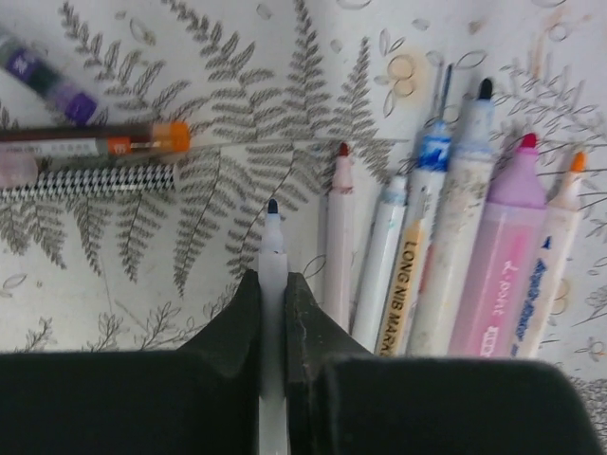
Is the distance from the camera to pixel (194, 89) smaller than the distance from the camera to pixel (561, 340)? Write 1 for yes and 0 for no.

1

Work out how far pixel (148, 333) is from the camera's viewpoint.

15.3 centimetres

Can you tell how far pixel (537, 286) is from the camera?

16.1 centimetres

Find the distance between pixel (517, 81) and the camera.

14.8 centimetres

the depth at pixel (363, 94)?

14.2 centimetres

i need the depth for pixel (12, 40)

11.8 centimetres

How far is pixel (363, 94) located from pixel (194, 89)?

5.7 centimetres

